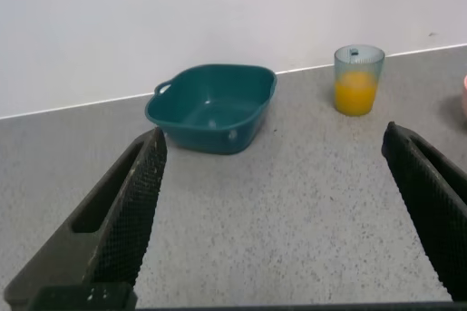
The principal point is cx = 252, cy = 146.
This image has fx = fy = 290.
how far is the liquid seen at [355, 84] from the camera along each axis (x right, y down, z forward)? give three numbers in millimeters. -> (179, -107, 507)
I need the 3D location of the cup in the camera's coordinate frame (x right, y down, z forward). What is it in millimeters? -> (181, -172, 541)
